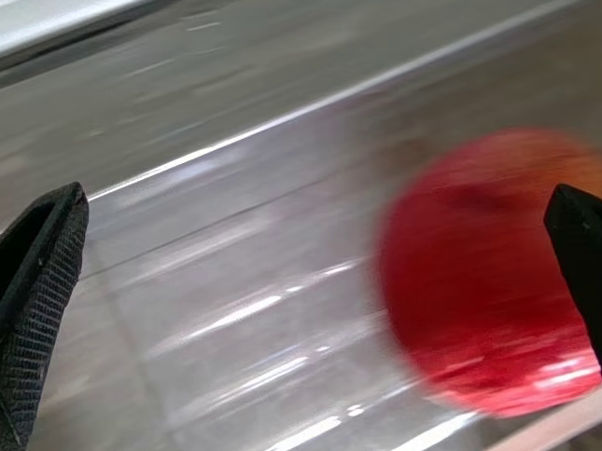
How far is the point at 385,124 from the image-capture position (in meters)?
0.284

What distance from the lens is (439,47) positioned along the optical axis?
289 millimetres

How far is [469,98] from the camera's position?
0.961 ft

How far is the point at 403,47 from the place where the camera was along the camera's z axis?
0.936 ft

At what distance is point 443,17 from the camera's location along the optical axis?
28.9cm

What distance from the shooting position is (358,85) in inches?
11.08

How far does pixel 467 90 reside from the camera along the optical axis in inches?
11.51

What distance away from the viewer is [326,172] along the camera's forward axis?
27.9cm

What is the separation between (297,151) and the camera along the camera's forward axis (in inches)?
10.96
